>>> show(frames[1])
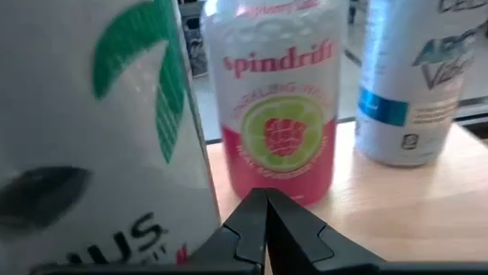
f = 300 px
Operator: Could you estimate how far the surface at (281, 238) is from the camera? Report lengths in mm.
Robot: Estimated at 80mm.
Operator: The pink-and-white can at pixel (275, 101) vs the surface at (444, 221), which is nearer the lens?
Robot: The pink-and-white can at pixel (275, 101), it seems.
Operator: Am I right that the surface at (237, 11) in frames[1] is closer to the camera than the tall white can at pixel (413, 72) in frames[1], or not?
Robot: Yes
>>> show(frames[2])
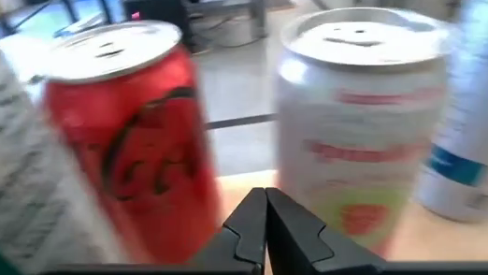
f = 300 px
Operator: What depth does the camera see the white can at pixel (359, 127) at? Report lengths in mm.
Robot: The depth is 96mm.
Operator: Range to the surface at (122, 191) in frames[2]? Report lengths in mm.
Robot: It's 123mm away.
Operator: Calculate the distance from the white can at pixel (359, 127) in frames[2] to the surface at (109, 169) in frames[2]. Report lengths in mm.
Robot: It comes to 92mm.
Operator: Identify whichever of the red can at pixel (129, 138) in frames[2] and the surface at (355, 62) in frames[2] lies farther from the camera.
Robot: The red can at pixel (129, 138) in frames[2] is deeper.
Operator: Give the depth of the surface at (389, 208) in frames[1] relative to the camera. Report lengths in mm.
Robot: The surface at (389, 208) in frames[1] sits about 172mm away.
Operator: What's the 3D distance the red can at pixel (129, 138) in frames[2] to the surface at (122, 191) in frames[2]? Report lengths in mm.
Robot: That's roughly 26mm.
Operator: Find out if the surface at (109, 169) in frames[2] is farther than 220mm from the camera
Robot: No
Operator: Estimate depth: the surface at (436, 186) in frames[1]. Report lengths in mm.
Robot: It's roughly 182mm from the lens.
